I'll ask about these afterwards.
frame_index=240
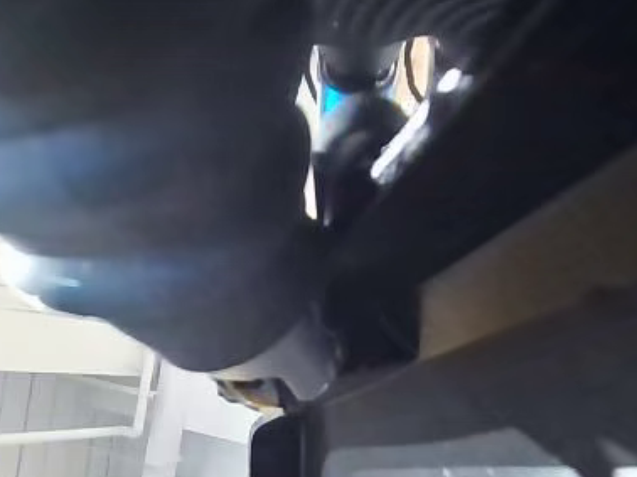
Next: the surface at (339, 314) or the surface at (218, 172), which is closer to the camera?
surface at (218, 172)
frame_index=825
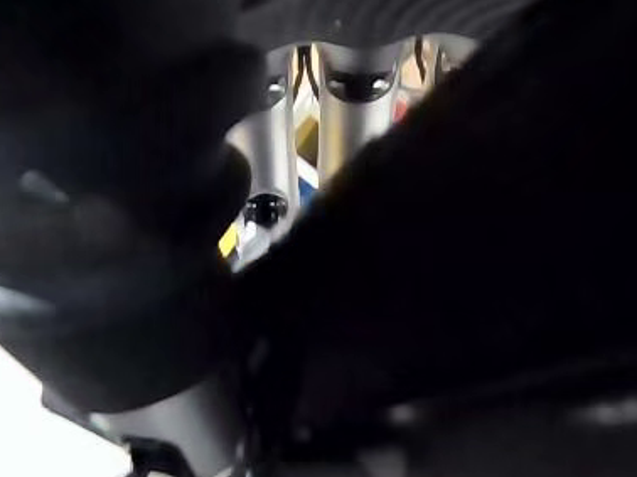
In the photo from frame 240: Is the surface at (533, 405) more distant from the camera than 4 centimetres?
Yes.
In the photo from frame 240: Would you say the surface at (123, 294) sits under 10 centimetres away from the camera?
Yes.
